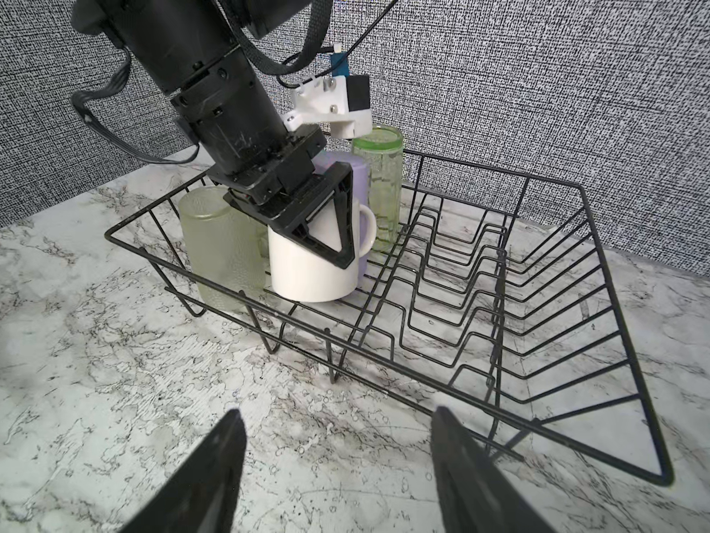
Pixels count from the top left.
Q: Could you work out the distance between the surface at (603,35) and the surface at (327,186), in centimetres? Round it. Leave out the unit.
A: 47
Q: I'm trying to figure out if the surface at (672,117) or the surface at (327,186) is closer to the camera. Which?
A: surface at (327,186)
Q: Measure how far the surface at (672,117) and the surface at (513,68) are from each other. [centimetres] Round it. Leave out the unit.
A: 21
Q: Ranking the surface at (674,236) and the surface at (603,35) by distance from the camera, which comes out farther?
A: surface at (674,236)
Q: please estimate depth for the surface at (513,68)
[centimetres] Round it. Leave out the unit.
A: 47
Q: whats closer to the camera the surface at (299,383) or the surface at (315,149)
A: surface at (315,149)
